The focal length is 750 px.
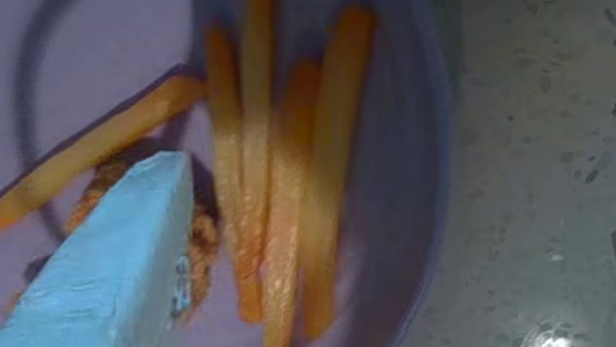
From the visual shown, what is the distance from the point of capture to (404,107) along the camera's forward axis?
18.4 centimetres

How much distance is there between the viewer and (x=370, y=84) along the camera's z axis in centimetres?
18.7

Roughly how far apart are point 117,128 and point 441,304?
4.13 inches

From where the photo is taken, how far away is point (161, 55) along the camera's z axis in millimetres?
205

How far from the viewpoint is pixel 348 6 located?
18.2cm

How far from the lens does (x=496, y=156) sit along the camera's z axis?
0.196 m

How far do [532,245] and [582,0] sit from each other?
0.065m

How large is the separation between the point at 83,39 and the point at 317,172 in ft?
0.243

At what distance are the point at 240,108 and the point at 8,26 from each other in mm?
70

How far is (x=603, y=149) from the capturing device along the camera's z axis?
0.187 meters

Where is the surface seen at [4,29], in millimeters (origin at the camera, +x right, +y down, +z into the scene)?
(-84, -39, 213)

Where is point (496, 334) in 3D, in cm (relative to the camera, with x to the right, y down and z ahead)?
(5.5, 4.7, 21.4)

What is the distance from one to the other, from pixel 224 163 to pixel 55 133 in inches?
2.20

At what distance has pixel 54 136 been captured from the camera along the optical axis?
223 mm

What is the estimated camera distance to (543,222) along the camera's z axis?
198 millimetres

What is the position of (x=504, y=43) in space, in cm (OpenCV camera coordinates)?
(4.8, -3.2, 18.6)

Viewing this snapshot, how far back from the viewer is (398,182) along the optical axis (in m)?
0.191

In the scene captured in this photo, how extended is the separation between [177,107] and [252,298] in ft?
0.189
